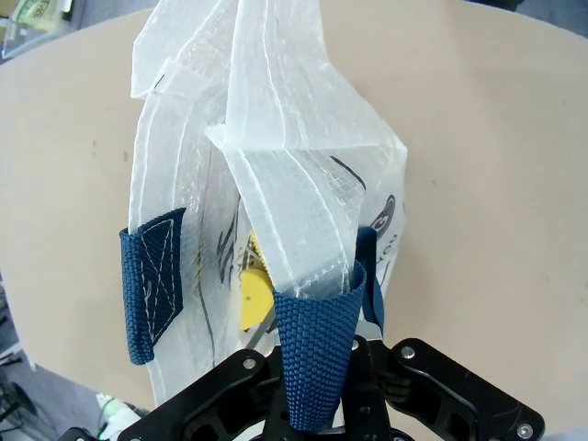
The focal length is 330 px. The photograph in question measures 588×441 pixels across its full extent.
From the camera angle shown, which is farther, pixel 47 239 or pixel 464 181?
pixel 47 239

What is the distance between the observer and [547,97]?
11.18 inches

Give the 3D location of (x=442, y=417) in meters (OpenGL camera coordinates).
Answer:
(0.045, -0.058, -0.082)

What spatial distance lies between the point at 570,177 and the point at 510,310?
7.14 inches

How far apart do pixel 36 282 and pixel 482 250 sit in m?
0.663

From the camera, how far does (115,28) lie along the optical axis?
13.06 inches

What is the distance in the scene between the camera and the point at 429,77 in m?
0.304

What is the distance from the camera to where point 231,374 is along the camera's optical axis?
92 millimetres

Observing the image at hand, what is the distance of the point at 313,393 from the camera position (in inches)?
3.02

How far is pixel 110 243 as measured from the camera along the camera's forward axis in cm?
39.7

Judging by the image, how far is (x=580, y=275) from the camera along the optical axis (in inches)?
12.70

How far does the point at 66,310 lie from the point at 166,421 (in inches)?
19.76

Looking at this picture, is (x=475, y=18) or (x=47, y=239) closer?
(x=475, y=18)

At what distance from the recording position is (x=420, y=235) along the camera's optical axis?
34.3cm

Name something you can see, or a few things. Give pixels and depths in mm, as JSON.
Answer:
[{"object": "navy strap handle", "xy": [314, 344], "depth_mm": 76}]

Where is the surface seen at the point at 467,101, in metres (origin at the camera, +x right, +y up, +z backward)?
(0.183, 0.133, -0.303)

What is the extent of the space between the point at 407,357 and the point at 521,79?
357 mm

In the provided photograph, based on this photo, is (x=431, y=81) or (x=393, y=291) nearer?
(x=431, y=81)
